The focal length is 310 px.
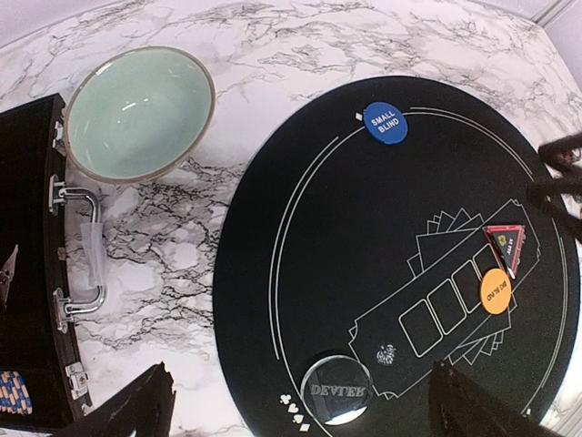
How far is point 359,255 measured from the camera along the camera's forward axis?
10.18 inches

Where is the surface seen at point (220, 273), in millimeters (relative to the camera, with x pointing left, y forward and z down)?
(60, 236, 39)

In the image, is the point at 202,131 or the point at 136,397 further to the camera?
the point at 202,131

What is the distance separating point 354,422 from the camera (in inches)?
8.90

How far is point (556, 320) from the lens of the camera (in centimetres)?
28.7

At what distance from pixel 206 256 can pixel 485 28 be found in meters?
0.567

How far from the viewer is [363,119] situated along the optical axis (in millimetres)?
288

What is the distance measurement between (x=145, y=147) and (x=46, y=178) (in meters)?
0.092

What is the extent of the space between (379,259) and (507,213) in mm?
185

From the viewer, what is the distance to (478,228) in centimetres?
28.9

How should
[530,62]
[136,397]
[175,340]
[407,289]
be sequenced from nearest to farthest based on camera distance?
[136,397] → [175,340] → [407,289] → [530,62]

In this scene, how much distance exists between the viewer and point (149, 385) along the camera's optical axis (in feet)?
0.255

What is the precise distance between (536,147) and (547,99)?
0.148m

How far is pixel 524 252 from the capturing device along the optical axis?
29.6 centimetres

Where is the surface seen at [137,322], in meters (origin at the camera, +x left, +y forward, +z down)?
(0.128, 0.217, 0.079)

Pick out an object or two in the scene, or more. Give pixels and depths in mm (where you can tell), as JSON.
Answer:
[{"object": "black case", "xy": [28, 228], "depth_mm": 180}, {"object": "teal bowl", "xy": [136, 114], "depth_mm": 222}, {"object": "striped chips", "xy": [16, 391]}]

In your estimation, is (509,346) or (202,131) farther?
(509,346)

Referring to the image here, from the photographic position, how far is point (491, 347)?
26.4cm
